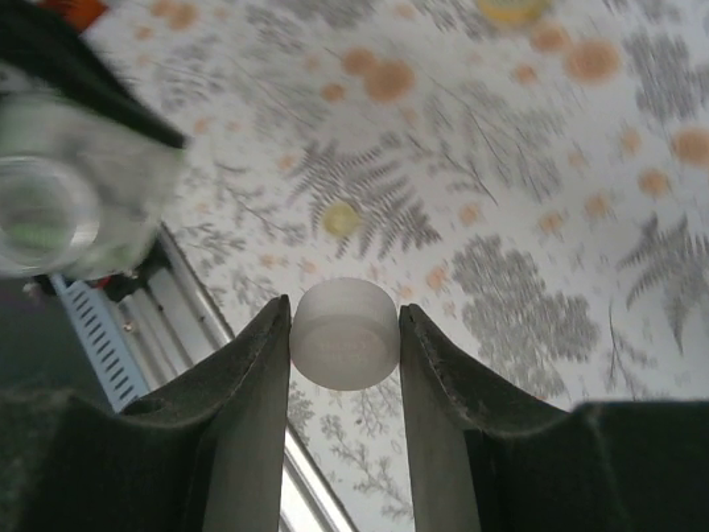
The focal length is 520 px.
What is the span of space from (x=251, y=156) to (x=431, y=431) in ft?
1.470

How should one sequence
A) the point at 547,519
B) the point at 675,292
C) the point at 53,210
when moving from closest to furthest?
the point at 547,519
the point at 53,210
the point at 675,292

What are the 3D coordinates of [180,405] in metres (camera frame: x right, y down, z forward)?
(-0.025, 0.020, 0.075)

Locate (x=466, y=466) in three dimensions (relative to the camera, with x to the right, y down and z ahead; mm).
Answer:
(14, 25, 65)

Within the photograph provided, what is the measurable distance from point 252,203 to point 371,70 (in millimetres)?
169

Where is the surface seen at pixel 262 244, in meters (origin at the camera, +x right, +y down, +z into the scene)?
(-0.084, -0.020, 0.474)

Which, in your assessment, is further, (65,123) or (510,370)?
(510,370)

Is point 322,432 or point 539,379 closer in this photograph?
point 539,379

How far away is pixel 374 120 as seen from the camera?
0.470 m

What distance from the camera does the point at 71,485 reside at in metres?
0.039

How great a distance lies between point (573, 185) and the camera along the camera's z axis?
398 mm

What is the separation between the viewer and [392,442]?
0.393 m

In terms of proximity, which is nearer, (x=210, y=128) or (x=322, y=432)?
(x=322, y=432)

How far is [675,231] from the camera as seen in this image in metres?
0.367

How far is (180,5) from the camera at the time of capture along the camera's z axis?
596mm

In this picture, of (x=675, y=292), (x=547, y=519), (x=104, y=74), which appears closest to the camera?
(x=547, y=519)

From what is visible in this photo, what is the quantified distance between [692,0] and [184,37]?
49.9 cm

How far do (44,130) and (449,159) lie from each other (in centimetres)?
33.2

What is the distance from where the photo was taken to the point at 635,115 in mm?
396

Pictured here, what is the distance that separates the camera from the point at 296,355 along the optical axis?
0.141 meters

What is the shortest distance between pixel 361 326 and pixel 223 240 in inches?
14.81

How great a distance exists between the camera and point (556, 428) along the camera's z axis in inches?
1.68

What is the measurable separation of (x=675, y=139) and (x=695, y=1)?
12.3 cm
